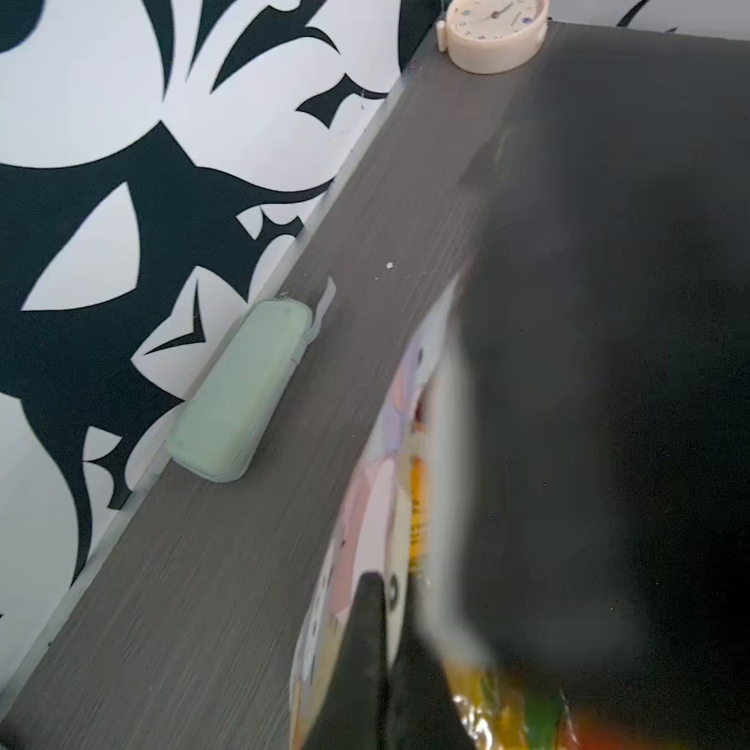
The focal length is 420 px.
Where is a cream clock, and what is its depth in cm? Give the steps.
Position in the image: (491, 35)
Edges: (437, 36), (545, 36)
Apparent span = 545 - 437 = 108 px
Actual span ≈ 13.5 cm
Distance from the camera = focal length · actual span / apparent span = 420 · 13.5 / 108 = 52.5 cm
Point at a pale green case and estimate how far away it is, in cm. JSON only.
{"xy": [220, 425], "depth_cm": 37.4}
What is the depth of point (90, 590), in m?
0.383
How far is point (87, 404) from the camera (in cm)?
37.0
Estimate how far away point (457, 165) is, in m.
0.486
